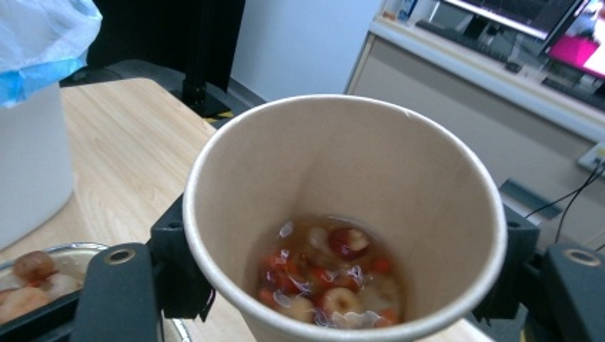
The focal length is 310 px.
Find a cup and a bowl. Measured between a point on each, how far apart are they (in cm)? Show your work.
Cup: at (343, 164), depth: about 12.2 cm
Bowl: at (33, 274), depth: about 17.9 cm
Offset in the image plane: about 18.3 cm
Depth offset = 17.9 - 12.2 = 5.7 cm
Total distance = sqrt(offset in the image plane^2 + depth offset^2) = sqrt(18.3^2 + 5.7^2) = 19.2 cm
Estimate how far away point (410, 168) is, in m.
0.100
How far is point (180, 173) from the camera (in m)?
0.469
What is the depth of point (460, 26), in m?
1.671
